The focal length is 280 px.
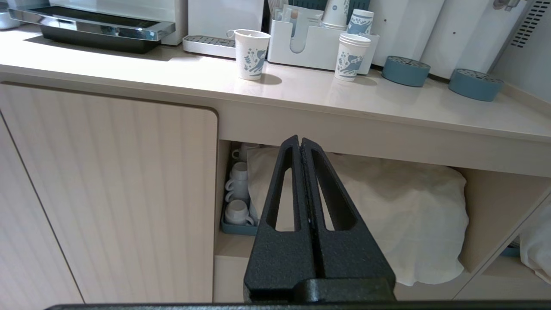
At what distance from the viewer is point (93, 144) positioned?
0.570 meters

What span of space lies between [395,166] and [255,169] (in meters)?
0.457

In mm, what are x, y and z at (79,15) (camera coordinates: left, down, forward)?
(450, -320, 643)

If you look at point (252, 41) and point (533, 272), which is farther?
point (533, 272)

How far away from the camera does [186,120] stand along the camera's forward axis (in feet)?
1.792

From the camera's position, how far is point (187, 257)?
30.54 inches

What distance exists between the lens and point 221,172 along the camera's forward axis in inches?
28.11

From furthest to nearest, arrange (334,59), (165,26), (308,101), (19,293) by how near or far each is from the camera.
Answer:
1. (19,293)
2. (334,59)
3. (165,26)
4. (308,101)

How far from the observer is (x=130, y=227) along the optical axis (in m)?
0.705

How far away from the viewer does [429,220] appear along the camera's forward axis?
85.5cm

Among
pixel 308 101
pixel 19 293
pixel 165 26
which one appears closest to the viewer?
pixel 308 101

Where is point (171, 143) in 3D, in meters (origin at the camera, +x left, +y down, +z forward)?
(0.214, -0.026, 0.574)

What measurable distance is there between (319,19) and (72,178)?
0.677m

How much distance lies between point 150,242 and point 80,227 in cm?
17.1

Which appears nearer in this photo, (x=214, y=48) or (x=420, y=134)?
(x=420, y=134)

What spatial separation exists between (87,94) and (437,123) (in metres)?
0.677

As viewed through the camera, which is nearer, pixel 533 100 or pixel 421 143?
pixel 421 143

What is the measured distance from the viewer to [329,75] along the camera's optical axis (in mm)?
723

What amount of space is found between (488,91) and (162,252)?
97.2cm

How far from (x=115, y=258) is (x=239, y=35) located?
2.212ft

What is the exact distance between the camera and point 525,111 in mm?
731

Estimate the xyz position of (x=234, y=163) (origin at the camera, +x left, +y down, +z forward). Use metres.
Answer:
(0.138, 0.023, 0.928)

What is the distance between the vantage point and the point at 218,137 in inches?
23.16
